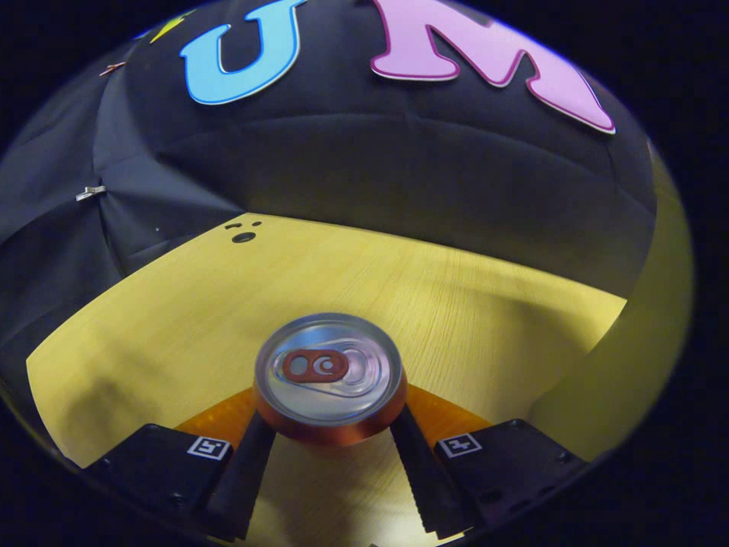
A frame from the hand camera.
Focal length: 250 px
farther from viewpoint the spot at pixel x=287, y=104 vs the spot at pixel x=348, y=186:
spot at pixel x=348, y=186
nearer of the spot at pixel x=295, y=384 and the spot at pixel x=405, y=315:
spot at pixel x=295, y=384
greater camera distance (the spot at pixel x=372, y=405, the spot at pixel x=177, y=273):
spot at pixel x=177, y=273
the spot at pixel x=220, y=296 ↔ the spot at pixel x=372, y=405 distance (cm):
31.0
